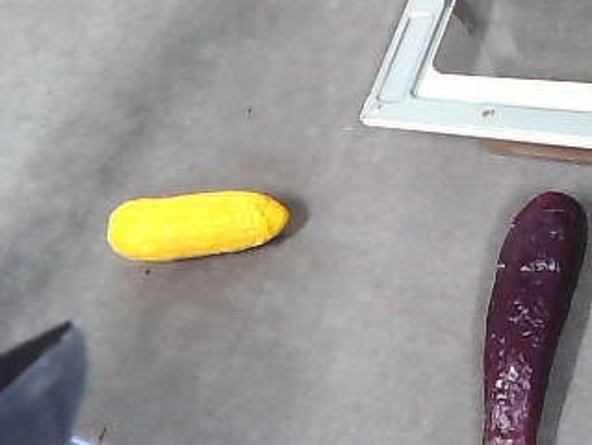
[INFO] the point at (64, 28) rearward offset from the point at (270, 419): 0.261m
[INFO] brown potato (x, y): brown potato not visible
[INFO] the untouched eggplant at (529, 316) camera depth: 0.429m
